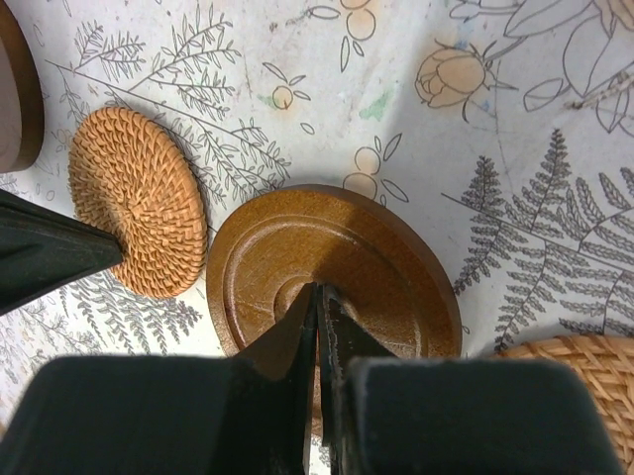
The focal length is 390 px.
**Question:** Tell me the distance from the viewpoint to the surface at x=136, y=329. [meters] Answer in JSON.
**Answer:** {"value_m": 0.237}

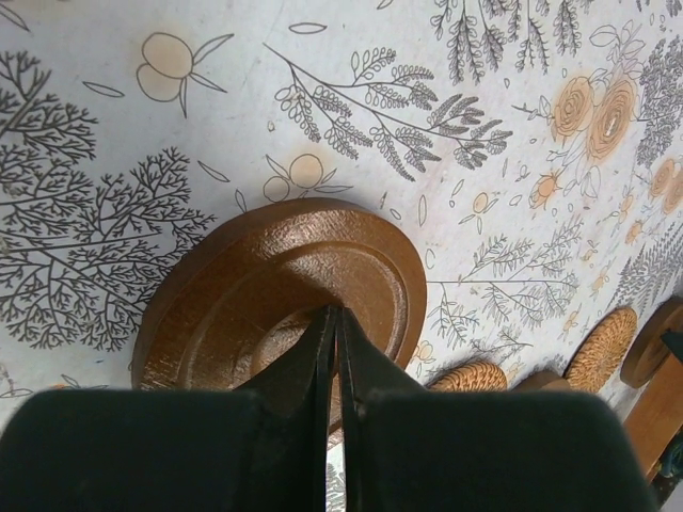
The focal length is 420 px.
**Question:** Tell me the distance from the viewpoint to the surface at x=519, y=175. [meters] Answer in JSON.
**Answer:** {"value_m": 0.187}

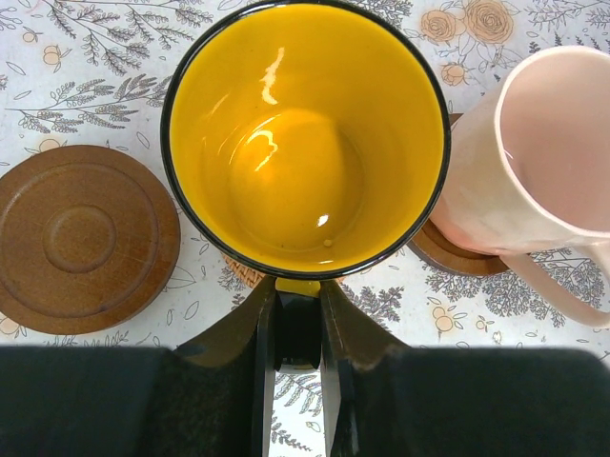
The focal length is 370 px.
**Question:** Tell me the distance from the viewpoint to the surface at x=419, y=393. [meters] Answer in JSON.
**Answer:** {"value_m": 0.031}

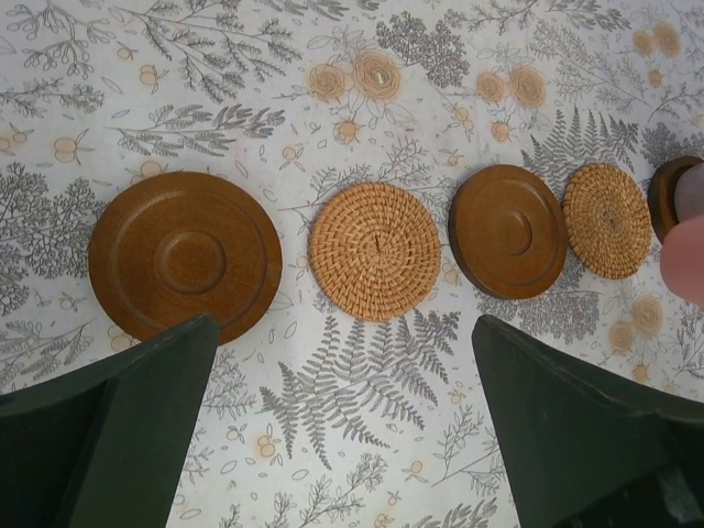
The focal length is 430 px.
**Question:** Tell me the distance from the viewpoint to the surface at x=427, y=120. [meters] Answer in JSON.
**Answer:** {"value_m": 0.337}

